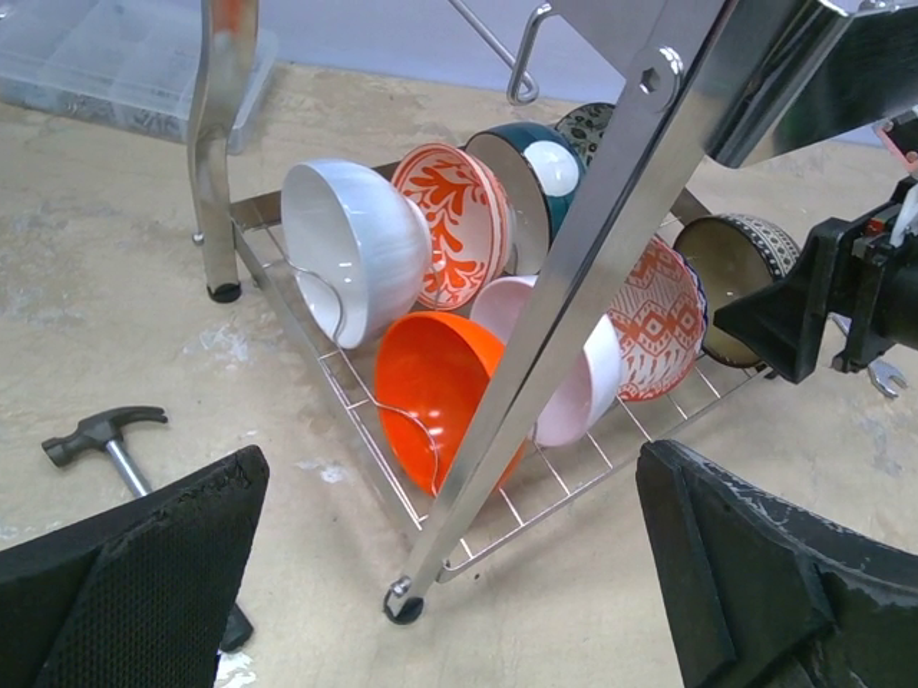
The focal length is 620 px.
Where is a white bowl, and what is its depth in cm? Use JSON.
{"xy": [357, 237], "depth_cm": 34.3}
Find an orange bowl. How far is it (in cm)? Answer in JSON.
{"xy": [442, 351], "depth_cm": 35.8}
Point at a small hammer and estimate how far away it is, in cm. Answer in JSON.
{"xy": [99, 429], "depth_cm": 36.8}
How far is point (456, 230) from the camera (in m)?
0.428
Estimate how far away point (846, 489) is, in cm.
50.4
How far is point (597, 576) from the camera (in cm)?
41.1
